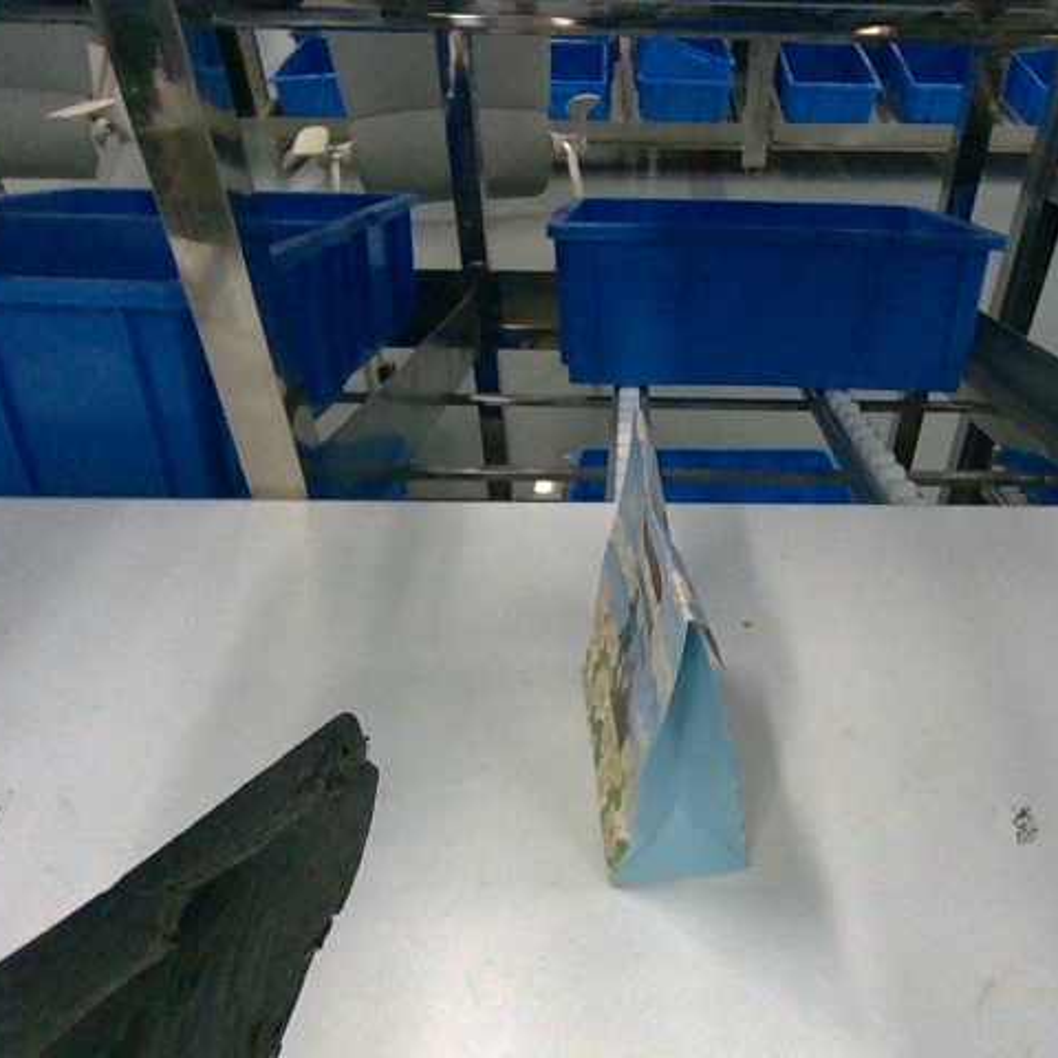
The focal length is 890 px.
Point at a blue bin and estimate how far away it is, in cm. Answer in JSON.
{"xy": [686, 292], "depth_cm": 89.9}
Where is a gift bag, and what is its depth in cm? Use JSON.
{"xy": [666, 761], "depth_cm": 30.8}
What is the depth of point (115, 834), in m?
0.37
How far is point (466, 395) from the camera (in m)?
1.03
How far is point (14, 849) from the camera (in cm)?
36.3
